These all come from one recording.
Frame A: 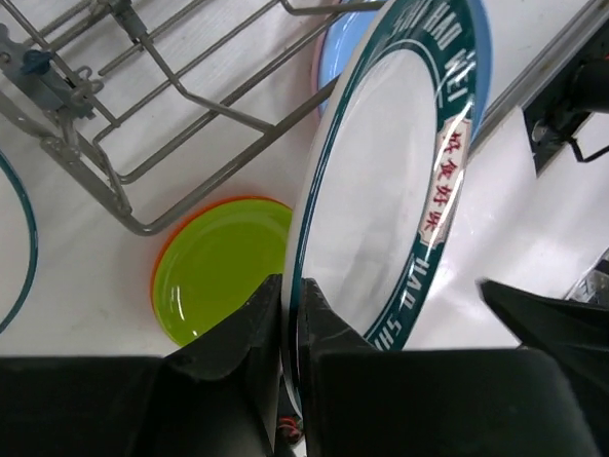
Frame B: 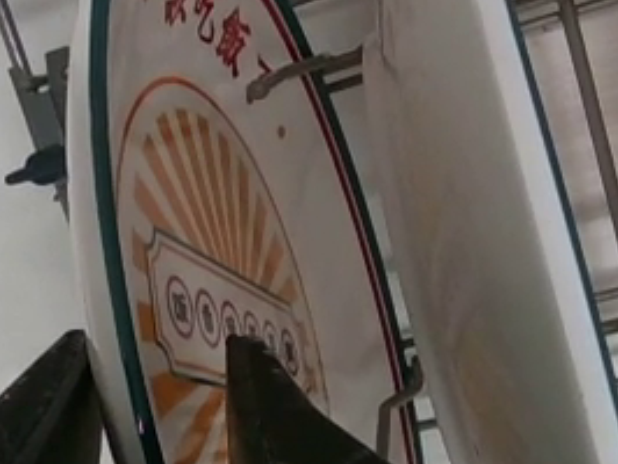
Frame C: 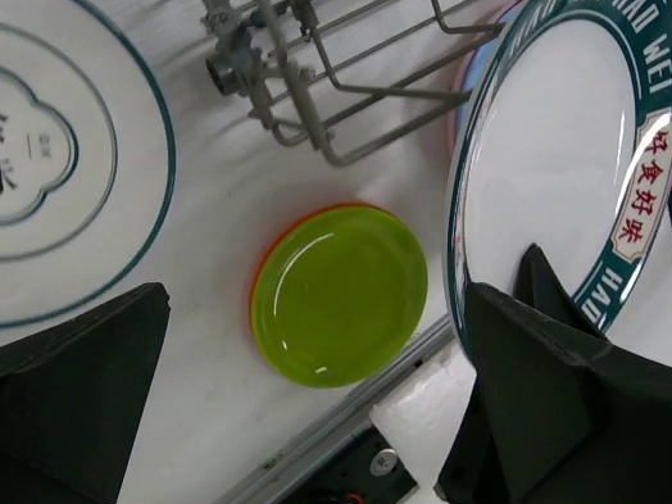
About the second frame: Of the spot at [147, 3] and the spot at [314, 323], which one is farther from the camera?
The spot at [314, 323].
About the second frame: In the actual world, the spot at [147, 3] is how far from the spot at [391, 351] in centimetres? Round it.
13 cm.
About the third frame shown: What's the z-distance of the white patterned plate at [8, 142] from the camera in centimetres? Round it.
28 cm.
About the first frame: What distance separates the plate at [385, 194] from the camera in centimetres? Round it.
21 cm.
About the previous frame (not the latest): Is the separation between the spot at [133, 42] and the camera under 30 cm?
Yes.
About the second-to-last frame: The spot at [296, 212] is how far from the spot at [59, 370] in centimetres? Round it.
11 cm.
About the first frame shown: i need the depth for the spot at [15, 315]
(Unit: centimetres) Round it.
28 cm.
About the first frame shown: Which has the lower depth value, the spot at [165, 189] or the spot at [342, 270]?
The spot at [342, 270].
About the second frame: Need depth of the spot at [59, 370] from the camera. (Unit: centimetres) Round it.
12 cm.
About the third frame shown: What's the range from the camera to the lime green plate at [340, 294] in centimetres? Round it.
40 cm.
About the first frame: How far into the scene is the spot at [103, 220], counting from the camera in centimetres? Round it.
29 cm.
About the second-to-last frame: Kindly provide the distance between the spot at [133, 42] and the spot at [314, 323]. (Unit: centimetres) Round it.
9 cm.
